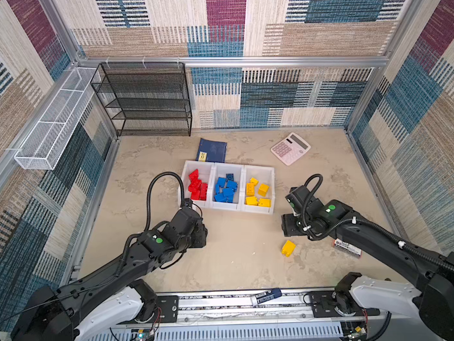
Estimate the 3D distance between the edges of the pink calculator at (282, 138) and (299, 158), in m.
0.12
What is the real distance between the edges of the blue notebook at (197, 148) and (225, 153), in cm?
13.0
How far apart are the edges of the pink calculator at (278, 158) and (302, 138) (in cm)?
15.5
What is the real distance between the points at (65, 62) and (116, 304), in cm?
83.5
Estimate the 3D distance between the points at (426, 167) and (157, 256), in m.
0.87
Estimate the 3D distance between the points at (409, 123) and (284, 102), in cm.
48.7
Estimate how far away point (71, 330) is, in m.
0.41
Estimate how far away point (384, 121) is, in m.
1.00
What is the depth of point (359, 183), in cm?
104.0
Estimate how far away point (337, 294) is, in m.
0.67
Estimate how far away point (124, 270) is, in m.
0.51
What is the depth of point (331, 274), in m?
0.81
